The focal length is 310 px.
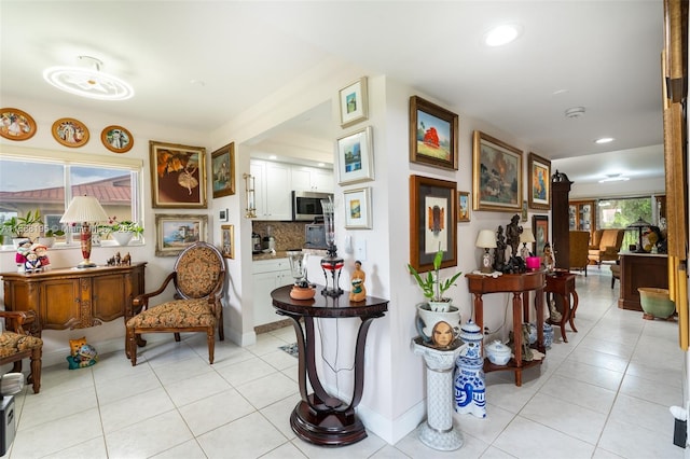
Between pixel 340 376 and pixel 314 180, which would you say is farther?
pixel 314 180

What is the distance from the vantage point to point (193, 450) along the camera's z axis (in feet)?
5.87

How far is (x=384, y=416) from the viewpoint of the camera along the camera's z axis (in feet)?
6.18

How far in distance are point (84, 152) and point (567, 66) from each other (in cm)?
415

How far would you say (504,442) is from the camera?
5.98 ft

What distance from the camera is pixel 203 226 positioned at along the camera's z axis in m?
3.75

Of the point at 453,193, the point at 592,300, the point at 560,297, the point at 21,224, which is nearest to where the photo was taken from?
the point at 453,193

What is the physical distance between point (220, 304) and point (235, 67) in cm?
226

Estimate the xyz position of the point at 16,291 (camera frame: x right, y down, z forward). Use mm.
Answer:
(-2850, 538, 2680)

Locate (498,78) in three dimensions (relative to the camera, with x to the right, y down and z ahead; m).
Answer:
(0.96, -0.94, 1.92)

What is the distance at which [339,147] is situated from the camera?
2.10 m

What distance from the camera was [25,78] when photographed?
7.90 feet

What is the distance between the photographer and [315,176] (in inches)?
183

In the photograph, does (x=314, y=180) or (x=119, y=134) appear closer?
(x=119, y=134)

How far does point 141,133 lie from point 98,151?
450 millimetres

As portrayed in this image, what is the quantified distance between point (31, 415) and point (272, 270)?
2.29m

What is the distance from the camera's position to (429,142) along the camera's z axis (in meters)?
2.09

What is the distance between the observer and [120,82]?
2004 millimetres

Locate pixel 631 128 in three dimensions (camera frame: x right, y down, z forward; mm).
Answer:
(2773, -976, 2990)

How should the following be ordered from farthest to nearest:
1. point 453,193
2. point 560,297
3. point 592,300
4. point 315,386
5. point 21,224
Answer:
point 592,300 → point 560,297 → point 21,224 → point 453,193 → point 315,386

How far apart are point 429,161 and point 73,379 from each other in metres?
3.46

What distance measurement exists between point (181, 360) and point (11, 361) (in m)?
1.19

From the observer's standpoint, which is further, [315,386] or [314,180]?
[314,180]
